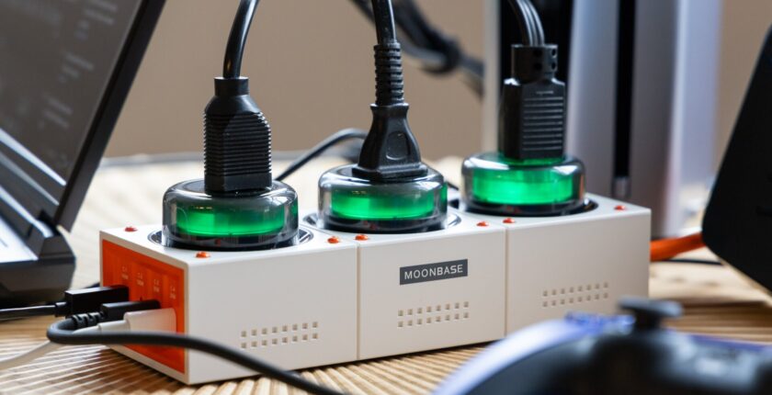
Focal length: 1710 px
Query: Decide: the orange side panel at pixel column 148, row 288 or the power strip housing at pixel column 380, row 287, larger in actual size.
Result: the power strip housing
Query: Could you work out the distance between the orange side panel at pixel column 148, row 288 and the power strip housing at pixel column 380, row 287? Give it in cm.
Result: about 8.5 cm
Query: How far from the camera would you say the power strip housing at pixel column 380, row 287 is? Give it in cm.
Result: about 62.7 cm
